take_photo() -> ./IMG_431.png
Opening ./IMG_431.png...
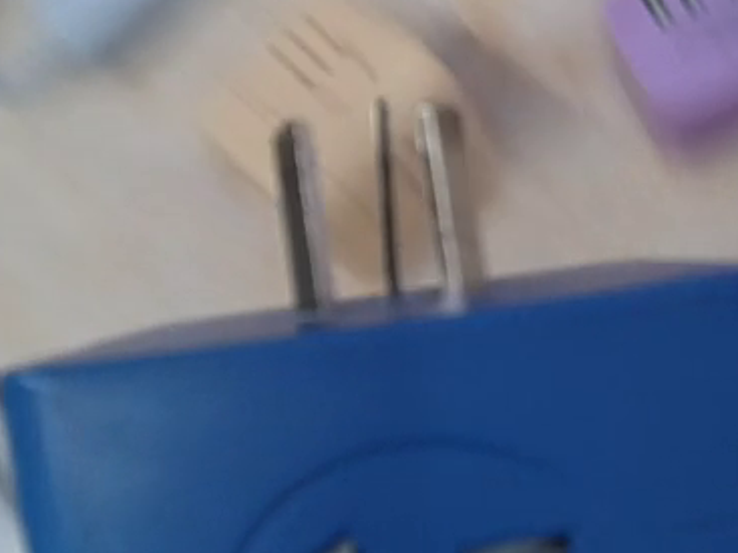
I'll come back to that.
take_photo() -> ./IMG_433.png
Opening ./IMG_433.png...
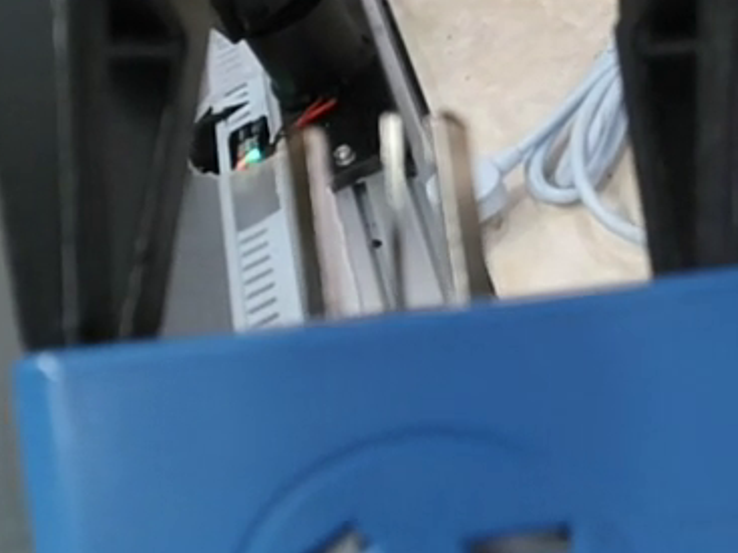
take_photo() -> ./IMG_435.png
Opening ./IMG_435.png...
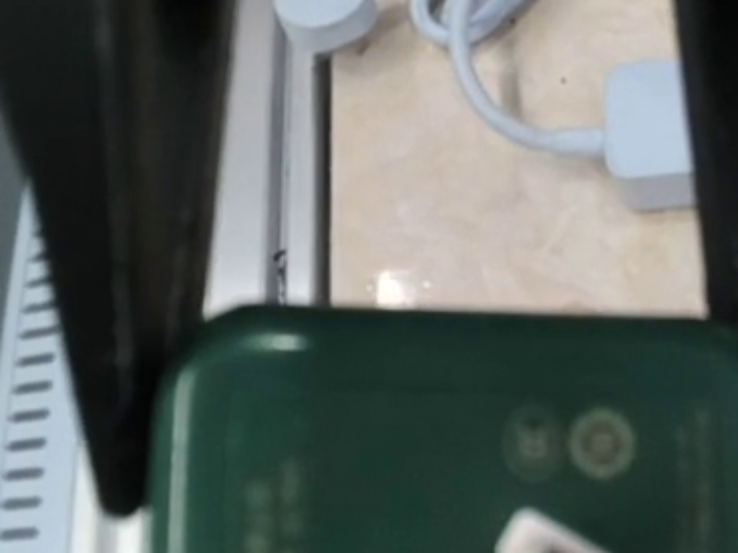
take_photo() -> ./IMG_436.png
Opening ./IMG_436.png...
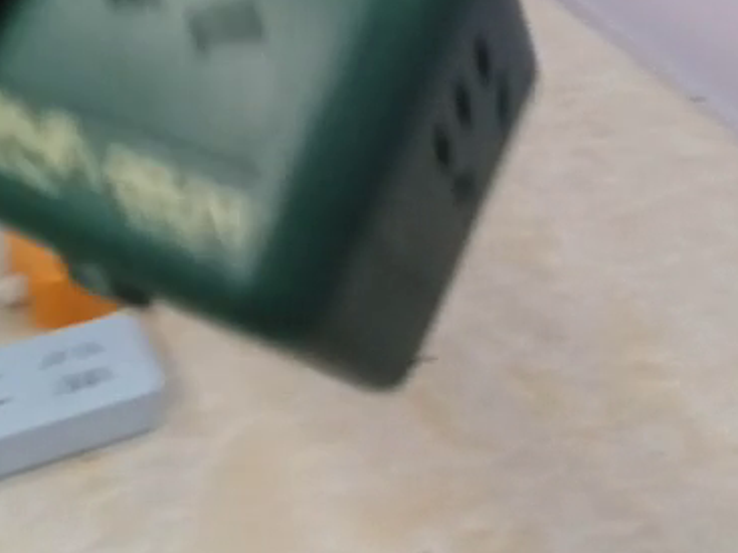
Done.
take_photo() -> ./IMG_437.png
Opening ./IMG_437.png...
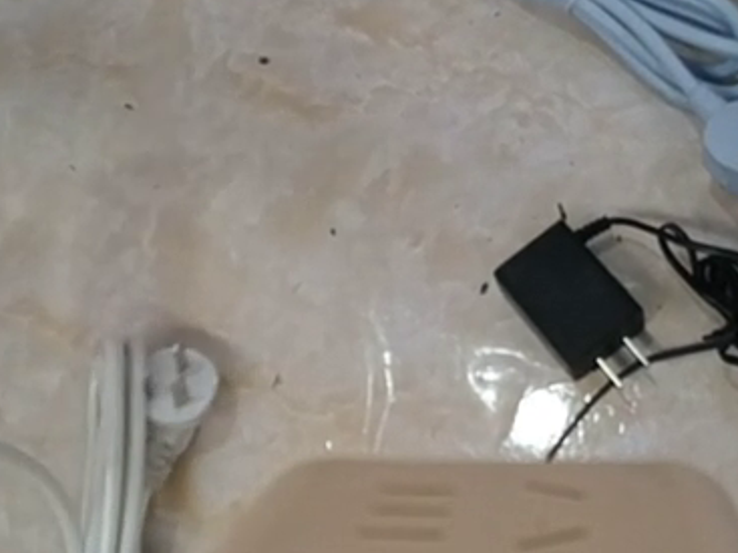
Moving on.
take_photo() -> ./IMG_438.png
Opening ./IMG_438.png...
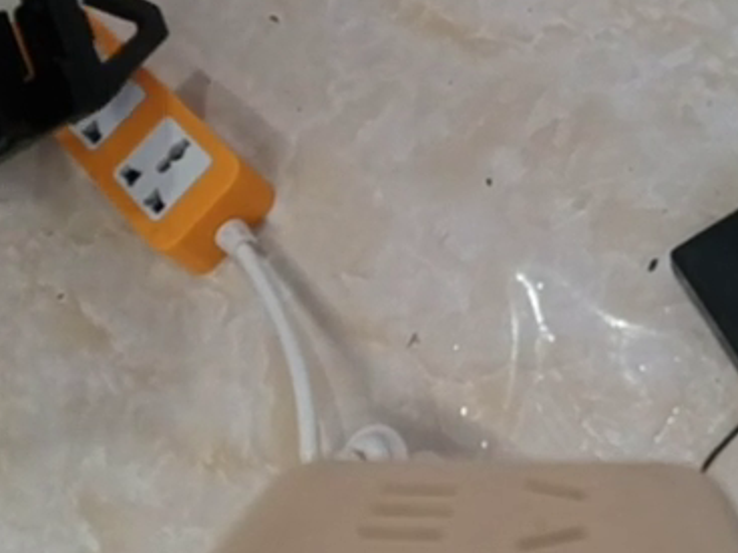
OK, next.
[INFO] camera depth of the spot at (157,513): 398 millimetres
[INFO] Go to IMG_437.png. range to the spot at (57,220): 485 millimetres
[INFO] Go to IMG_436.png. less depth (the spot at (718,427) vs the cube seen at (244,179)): The cube seen at (244,179)
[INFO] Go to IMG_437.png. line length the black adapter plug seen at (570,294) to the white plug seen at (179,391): 167 millimetres
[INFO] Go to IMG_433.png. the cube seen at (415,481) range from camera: 68 millimetres
